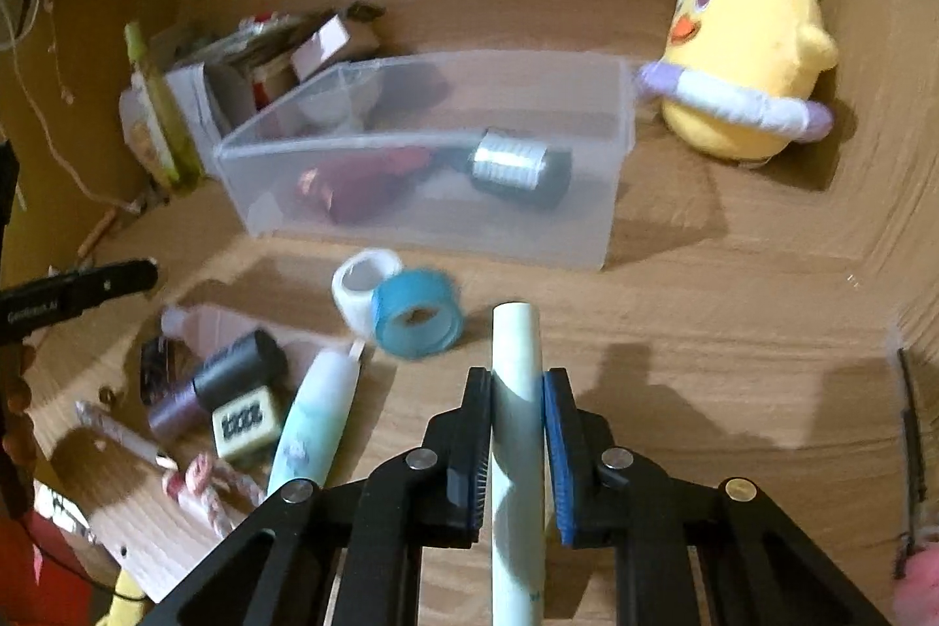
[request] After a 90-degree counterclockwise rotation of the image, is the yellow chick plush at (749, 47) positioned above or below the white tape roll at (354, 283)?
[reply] above
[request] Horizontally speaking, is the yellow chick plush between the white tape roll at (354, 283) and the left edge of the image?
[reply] no
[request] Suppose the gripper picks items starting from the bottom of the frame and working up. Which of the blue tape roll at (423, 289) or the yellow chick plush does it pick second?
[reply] the yellow chick plush
